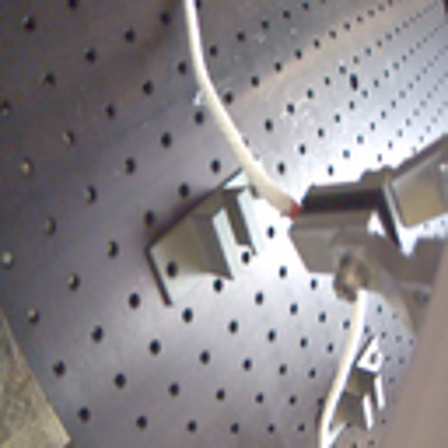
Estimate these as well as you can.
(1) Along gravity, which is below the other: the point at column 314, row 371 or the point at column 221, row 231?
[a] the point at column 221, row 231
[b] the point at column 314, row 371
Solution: [b] the point at column 314, row 371
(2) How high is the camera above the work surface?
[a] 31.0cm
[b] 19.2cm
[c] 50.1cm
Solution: [b] 19.2cm
